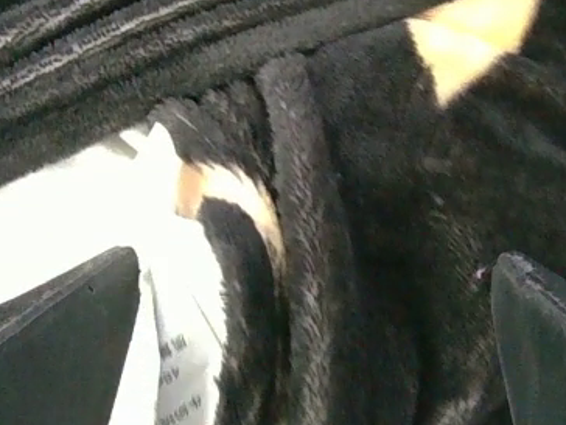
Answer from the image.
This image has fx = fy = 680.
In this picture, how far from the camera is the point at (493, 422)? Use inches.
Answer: Estimated at 6.6 inches.
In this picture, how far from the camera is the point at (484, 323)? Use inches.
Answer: Estimated at 6.3 inches.
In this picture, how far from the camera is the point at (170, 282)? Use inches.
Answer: Estimated at 6.0 inches.
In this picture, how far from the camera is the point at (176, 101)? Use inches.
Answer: Estimated at 6.1 inches.
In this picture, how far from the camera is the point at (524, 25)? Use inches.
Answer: Estimated at 7.0 inches.
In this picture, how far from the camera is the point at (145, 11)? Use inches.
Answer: Estimated at 6.1 inches.
